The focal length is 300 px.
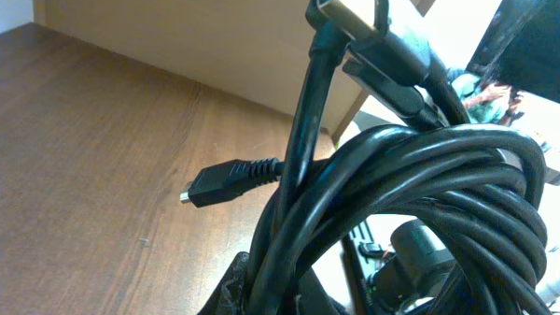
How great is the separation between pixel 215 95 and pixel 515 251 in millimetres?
767

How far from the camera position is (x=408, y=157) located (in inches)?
3.30

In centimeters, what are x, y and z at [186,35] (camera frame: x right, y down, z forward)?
(-23.6, -30.5, 76.2)

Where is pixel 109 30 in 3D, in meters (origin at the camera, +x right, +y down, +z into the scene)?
(-0.420, -0.313, 0.742)

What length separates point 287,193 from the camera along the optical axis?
0.080 m

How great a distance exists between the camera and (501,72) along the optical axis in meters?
0.208

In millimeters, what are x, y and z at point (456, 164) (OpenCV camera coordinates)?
(52, 2, 89)

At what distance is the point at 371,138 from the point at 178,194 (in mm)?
446

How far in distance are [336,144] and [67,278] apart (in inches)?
28.47

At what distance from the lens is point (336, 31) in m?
0.078

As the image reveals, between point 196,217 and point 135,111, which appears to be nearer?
point 196,217

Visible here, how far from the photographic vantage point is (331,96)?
885 mm

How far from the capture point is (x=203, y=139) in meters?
0.627

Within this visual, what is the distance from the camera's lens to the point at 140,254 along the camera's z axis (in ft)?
1.252

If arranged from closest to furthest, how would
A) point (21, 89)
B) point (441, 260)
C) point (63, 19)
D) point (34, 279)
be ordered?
point (34, 279)
point (441, 260)
point (21, 89)
point (63, 19)

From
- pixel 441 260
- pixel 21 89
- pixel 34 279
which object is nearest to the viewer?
pixel 34 279

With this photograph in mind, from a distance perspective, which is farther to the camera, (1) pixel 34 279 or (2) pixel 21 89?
(2) pixel 21 89

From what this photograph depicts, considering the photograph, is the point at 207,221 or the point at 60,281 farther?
the point at 207,221

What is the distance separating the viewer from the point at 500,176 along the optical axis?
94 mm

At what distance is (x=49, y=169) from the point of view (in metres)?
0.423

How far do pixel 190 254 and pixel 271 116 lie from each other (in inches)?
19.83

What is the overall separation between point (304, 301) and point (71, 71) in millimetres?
741

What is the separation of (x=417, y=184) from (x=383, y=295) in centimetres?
42.3
